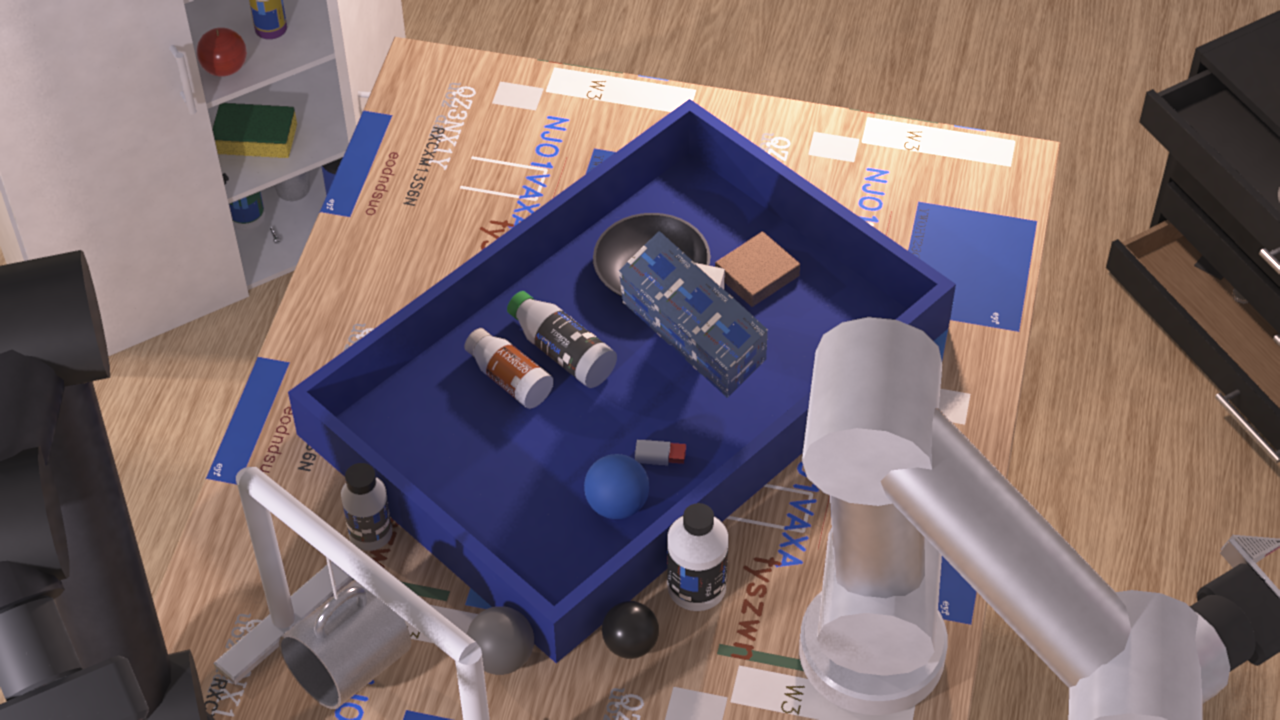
true width of the bottle near 697,559 (m) = 0.06
